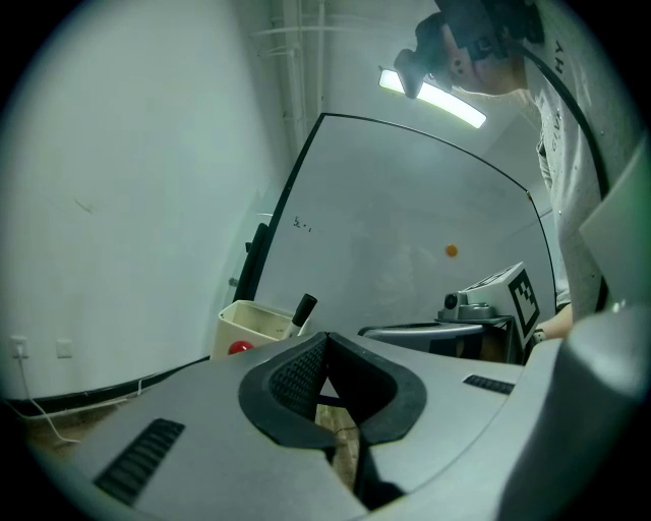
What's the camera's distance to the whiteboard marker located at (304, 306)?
~19.6 centimetres
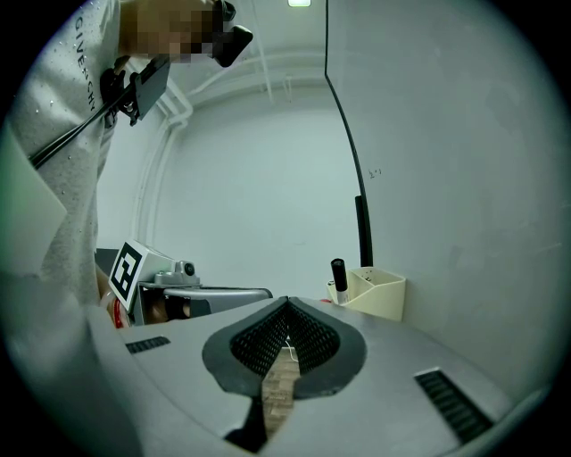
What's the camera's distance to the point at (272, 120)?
~149.2 centimetres
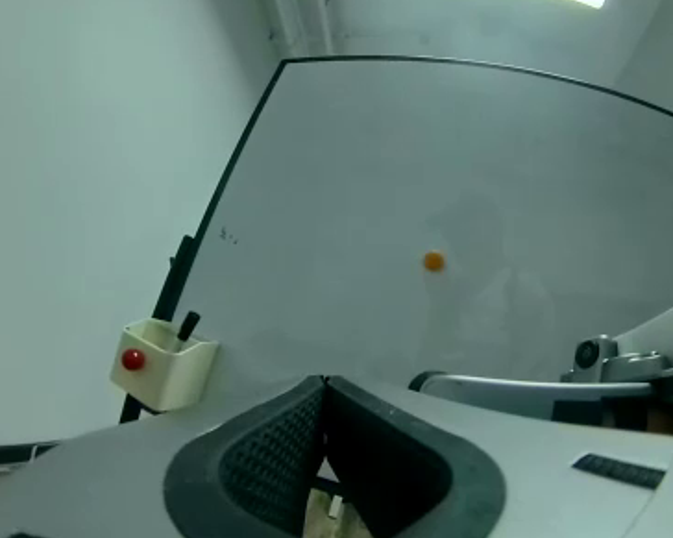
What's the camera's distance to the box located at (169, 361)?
~35.7 centimetres
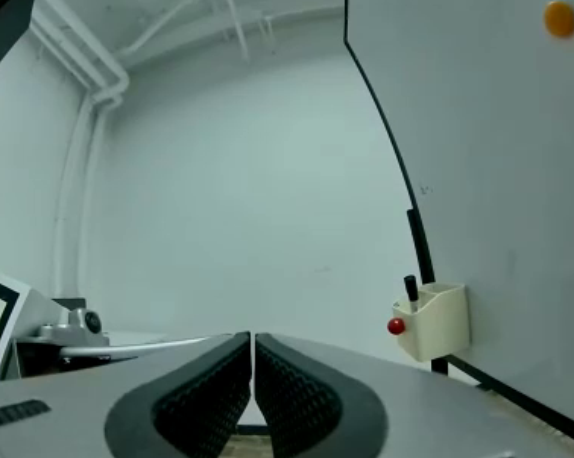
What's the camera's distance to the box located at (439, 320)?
~35.4 centimetres
